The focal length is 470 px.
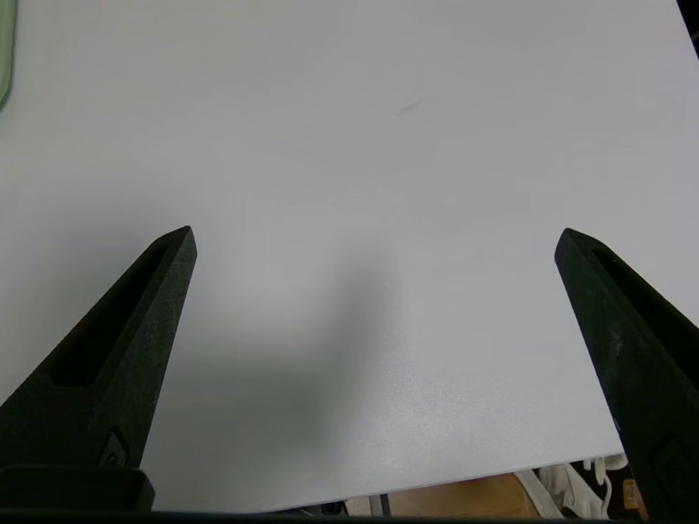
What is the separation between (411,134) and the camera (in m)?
0.25

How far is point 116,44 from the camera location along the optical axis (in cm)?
23.4

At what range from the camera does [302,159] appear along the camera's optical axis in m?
0.23

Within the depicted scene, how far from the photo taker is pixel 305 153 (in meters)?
0.24

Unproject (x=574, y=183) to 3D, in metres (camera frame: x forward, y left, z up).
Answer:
(0.263, -0.124, 0.043)

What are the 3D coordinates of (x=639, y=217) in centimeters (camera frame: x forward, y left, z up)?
(26.5, -16.0, 2.4)

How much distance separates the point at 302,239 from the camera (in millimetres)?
224

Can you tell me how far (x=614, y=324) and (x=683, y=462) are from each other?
0.03m

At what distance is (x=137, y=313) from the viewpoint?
0.09 metres

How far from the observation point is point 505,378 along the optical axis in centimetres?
22.4

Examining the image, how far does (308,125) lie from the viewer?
24.1 centimetres

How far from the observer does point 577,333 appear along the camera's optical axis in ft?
0.78

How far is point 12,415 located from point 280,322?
0.15m

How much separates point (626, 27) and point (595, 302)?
0.29 meters

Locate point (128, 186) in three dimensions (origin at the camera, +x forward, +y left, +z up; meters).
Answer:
(0.215, 0.102, 0.035)

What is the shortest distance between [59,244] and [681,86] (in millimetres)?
363

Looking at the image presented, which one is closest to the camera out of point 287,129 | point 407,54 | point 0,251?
point 0,251

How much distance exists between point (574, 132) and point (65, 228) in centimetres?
26.9

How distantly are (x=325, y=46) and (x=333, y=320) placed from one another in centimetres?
15.0

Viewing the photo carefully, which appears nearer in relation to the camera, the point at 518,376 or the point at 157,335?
the point at 157,335

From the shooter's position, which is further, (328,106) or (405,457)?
(328,106)

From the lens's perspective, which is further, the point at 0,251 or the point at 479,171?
the point at 479,171

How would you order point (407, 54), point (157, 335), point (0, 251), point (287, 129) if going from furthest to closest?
point (407, 54) > point (287, 129) > point (0, 251) > point (157, 335)
